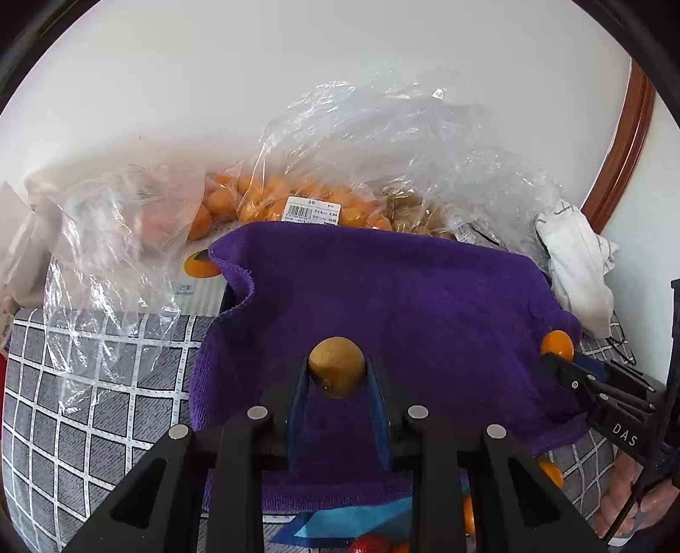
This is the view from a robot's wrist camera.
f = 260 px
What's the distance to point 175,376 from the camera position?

0.134 metres

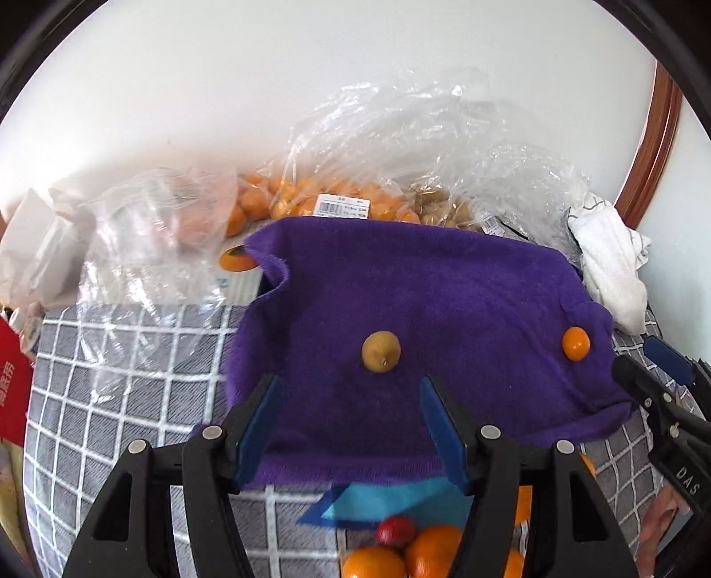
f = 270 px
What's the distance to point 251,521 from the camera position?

0.119 metres

